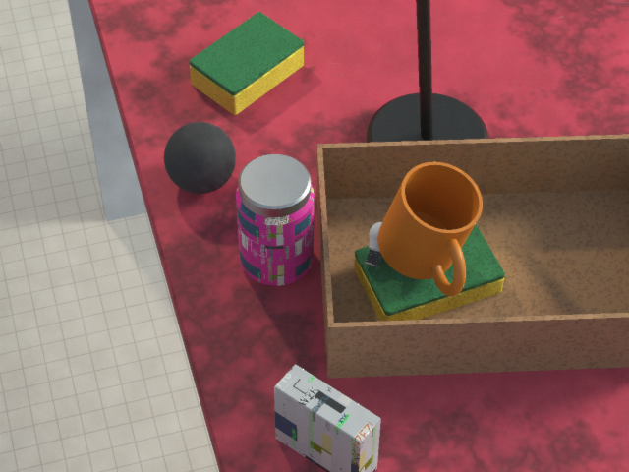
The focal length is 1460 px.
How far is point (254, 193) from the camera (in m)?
1.23
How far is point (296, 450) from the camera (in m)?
1.20
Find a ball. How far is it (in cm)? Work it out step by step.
Position in the image: (200, 157)
Opposite edges: (163, 157), (235, 157)
Span in pixels = 235 - 163 = 72 px
Actual span ≈ 6.5 cm
Depth = focal length × actual span / span in pixels = 1460 × 6.5 / 72 = 131.8 cm
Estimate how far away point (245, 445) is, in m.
1.20
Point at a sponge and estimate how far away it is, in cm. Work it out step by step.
Position in the image: (247, 63)
Opposite edges: (204, 93), (288, 31)
Span in pixels = √((288 - 204)² + (93 - 31)²) = 104 px
Actual span ≈ 10.5 cm
Depth = focal length × actual span / span in pixels = 1460 × 10.5 / 104 = 147.4 cm
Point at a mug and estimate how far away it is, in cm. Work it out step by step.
Position in the image: (437, 207)
Opposite edges: (411, 277), (462, 171)
Span in pixels = √((462 - 411)² + (277 - 171)²) = 118 px
Actual span ≈ 10.0 cm
Depth = focal length × actual span / span in pixels = 1460 × 10.0 / 118 = 123.7 cm
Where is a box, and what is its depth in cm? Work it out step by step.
Position in the image: (325, 424)
Opposite edges: (274, 394), (377, 459)
Span in pixels = √((377 - 274)² + (459 - 394)²) = 122 px
Actual span ≈ 9.8 cm
Depth = focal length × actual span / span in pixels = 1460 × 9.8 / 122 = 117.3 cm
